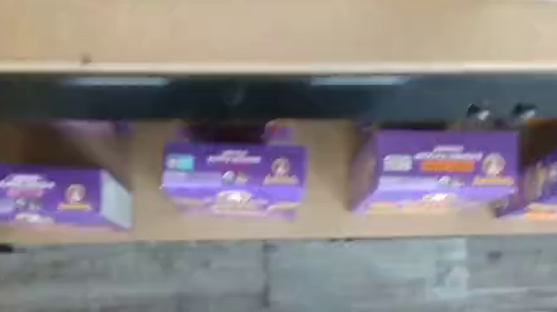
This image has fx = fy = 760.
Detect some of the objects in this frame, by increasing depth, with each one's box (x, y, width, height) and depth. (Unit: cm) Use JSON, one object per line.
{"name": "purple box", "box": [161, 142, 146, 76], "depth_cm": 73.7}
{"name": "purple box", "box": [350, 131, 169, 82], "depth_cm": 73.7}

